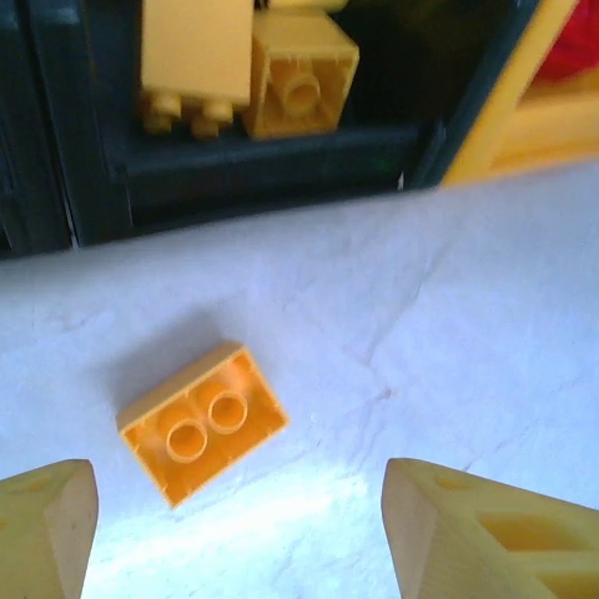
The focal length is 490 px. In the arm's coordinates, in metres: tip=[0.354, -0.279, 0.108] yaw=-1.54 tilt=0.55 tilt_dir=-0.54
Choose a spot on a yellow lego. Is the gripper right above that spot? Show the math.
Yellow lego: pixel (187, 429)
Where the gripper would land: (172, 412)
Gap right in the image ≈ 0.006 m
Gap up in the image ≈ -0.006 m
Image right, in the arm's axes = (cos(yaw), sin(yaw)) = (cos(-1.54), sin(-1.54)) = (0.031, -1.000)
Image up, in the arm's axes = (-sin(yaw), cos(yaw)) = (1.000, 0.031)
Move = gap right · image right + gap up · image up = 0.006 · (0.031, -1.000) + (-0.006) · (1.000, 0.031) = (-0.006, -0.006) m
Goal = tip + move = (0.354, -0.279) + (-0.006, -0.006) = (0.348, -0.285) m
Distance to move = √((-0.006)² + (-0.006)²) = 0.008 m
Lined up (within 0.02 m)? 0.008 < 0.02, so yes
